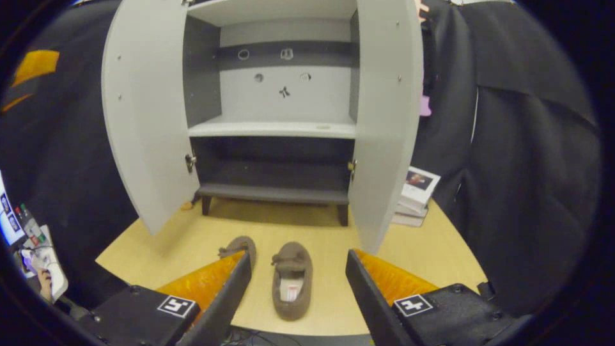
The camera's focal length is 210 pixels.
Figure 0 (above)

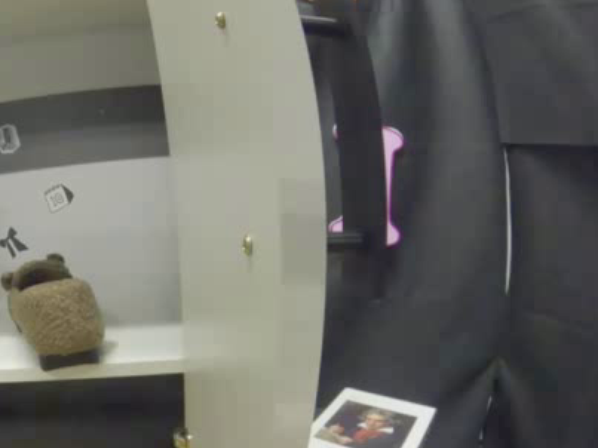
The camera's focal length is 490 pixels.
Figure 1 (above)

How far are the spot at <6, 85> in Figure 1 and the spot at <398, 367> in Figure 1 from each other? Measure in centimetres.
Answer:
About 98.4 cm
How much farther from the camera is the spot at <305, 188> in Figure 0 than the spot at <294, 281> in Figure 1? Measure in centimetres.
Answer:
42.1 cm
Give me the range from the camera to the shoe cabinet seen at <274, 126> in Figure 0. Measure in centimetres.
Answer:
About 51.0 cm
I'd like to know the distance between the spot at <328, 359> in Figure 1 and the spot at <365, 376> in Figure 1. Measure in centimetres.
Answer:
About 10.4 cm
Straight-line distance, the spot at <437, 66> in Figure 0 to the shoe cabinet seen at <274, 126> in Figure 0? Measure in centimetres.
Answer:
About 94.9 cm
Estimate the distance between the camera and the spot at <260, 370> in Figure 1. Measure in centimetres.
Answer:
About 18.1 cm
